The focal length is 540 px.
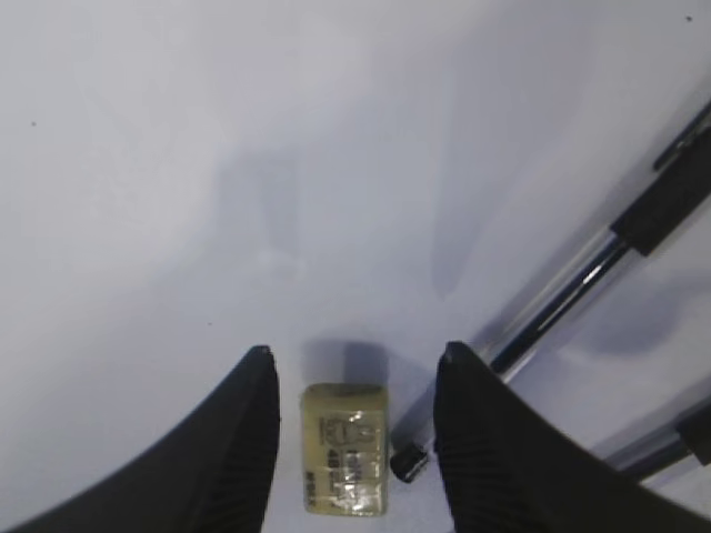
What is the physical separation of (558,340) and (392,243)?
49mm

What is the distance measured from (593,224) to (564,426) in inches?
2.16

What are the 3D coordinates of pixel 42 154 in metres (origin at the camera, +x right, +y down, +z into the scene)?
(-0.081, -0.023, 0.141)

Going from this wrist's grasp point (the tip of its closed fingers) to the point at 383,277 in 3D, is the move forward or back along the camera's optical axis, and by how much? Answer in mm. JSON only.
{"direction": "forward", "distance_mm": 19}

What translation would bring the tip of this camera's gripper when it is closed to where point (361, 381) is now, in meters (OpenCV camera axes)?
(0.002, 0.012, 0.028)

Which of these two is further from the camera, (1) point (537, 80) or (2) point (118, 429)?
(2) point (118, 429)

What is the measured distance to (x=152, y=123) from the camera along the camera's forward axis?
5.35 inches

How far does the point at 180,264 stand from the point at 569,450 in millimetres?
105

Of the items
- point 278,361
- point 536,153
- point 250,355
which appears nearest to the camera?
point 250,355

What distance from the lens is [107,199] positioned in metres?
0.14

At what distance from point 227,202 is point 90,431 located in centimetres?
8.3

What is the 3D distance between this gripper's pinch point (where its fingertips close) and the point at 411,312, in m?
0.03

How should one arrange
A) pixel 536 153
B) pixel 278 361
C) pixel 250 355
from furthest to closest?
1. pixel 278 361
2. pixel 536 153
3. pixel 250 355

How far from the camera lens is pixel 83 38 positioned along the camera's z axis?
13.2 cm

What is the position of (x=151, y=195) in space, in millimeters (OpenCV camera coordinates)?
(-53, -13, 141)

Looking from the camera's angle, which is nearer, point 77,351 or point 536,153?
point 536,153

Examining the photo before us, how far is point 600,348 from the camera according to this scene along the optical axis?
13.8 centimetres

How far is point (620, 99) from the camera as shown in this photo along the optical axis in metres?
0.12

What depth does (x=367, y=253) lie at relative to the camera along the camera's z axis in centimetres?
13.9

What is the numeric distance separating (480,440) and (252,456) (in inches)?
1.52

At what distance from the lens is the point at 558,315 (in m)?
0.14

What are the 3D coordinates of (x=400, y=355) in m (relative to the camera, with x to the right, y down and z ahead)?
(0.011, 0.029, 0.145)

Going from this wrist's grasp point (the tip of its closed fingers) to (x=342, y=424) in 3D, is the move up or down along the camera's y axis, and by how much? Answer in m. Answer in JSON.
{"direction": "down", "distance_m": 0.020}

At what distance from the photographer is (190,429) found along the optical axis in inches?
3.23

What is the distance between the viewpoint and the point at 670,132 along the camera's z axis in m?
0.12

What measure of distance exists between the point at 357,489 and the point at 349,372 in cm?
2.9
